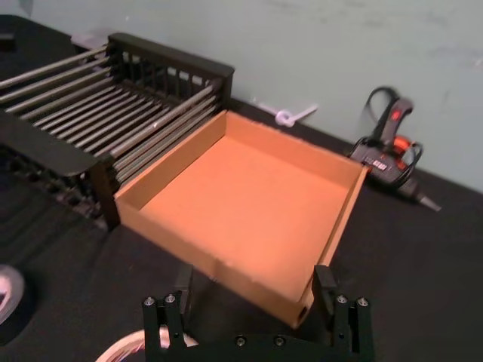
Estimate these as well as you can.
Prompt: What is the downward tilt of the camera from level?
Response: around 43 degrees

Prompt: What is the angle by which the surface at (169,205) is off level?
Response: around 1 degree

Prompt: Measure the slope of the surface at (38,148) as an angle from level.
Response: around 2 degrees

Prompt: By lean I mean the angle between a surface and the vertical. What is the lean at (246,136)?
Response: around 3 degrees

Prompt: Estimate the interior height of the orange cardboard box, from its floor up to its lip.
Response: around 3.7 cm

